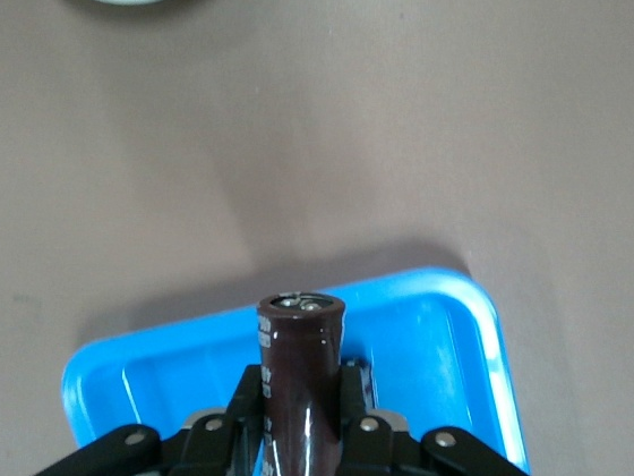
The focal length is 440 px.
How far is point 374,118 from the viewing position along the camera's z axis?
0.249 meters

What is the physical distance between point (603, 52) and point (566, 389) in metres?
0.194

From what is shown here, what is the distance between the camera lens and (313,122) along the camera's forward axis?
0.254 meters

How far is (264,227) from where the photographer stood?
0.880 ft

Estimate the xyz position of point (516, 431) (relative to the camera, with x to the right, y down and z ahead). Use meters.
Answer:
(0.110, 0.106, 0.236)

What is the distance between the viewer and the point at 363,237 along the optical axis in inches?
10.30

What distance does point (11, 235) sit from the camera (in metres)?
0.290

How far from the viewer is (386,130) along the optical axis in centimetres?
25.0

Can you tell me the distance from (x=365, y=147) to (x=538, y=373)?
172 mm

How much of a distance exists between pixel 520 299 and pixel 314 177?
14.2 cm

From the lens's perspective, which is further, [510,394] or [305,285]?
[305,285]

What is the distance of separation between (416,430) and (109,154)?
25.8cm

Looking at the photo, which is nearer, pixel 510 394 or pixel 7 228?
pixel 510 394

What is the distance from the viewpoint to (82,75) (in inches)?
10.48

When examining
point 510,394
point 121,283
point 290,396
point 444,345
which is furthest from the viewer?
point 121,283

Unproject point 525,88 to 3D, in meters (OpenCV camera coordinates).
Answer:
(0.115, -0.082, 0.237)

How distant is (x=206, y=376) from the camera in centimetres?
28.7

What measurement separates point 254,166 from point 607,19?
0.207 metres

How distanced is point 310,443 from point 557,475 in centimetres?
22.1

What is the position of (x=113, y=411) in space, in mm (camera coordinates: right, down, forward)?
(-132, 113, 285)

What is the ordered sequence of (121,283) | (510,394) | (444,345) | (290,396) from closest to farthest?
(290,396)
(510,394)
(444,345)
(121,283)

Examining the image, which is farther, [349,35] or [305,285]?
[305,285]

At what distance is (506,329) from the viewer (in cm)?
26.0
